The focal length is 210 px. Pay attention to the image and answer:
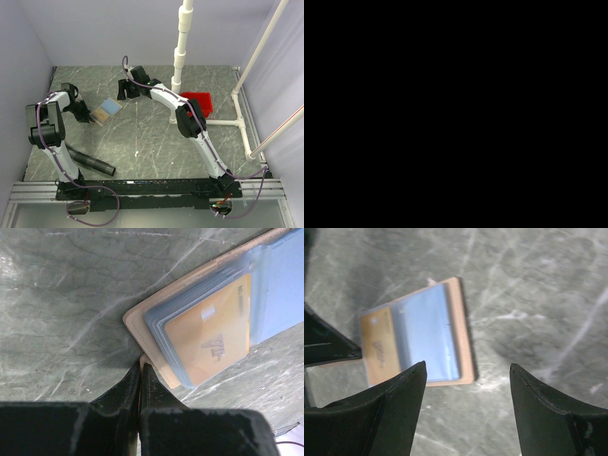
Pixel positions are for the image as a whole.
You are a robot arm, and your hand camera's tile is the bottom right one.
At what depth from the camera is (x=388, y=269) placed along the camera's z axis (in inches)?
10.12

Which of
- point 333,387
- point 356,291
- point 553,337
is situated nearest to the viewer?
point 553,337

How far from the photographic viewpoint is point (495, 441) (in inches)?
7.59

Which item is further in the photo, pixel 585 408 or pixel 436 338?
pixel 436 338

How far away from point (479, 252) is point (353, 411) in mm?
171

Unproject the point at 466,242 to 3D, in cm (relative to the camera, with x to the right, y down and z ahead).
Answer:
(1.1, -9.6, 19.7)

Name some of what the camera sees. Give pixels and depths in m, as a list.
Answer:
- holder (462,330): 0.201 m

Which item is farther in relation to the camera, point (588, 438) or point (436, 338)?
point (436, 338)

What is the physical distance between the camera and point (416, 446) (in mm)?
249

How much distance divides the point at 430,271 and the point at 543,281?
11.9 centimetres

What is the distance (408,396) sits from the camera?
0.368 ft

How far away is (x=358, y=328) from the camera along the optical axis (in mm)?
291

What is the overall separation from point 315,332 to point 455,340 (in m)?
0.16

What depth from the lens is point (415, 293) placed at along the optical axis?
9.13 inches

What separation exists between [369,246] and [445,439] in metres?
0.25

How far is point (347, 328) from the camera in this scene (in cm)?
30.8

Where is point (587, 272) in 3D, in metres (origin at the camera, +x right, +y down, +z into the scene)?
(0.098, -0.052, 0.144)

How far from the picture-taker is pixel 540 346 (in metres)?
0.17
